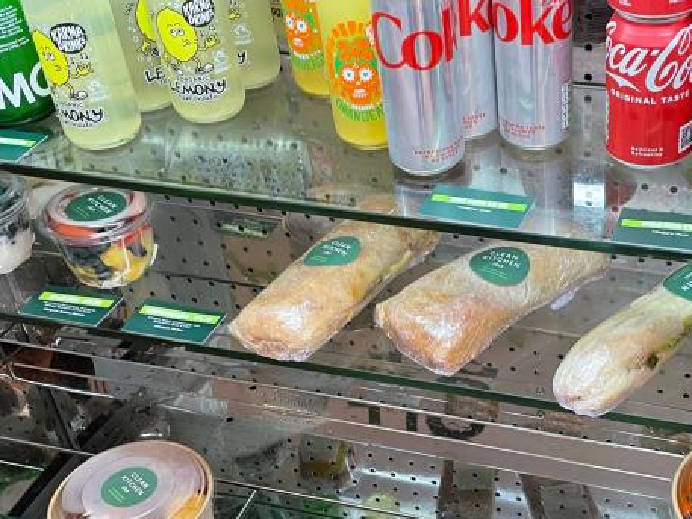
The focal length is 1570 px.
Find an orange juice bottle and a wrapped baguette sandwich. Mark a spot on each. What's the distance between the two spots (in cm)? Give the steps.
Orange juice bottle: at (350, 37), depth ≈ 105.4 cm
Wrapped baguette sandwich: at (480, 300), depth ≈ 115.6 cm
Difference across the image ≈ 19.3 cm
Depth difference = 115.6 - 105.4 = 10.2 cm
Distance = √(difference across the image² + depth difference²) = √(19.3² + 10.2²) = 21.8 cm
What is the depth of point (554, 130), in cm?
107.6
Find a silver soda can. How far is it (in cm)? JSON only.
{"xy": [417, 61], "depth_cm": 100.6}
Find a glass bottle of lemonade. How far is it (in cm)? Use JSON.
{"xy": [74, 35], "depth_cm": 107.7}
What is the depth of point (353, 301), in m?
1.17
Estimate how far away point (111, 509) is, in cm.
129.7
